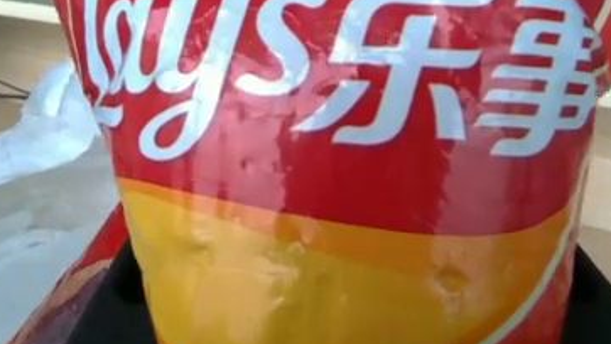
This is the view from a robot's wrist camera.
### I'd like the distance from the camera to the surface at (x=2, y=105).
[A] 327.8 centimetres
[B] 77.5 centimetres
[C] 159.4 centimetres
B

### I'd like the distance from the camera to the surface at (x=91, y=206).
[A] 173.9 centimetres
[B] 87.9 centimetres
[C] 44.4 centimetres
C

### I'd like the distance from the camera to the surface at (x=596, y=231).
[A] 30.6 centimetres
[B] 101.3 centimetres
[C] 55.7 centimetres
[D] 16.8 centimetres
C

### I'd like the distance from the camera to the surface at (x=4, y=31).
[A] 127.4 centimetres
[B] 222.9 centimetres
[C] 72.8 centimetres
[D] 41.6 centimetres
C

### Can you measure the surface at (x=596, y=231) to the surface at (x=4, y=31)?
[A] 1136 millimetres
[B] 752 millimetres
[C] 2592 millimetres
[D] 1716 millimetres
B

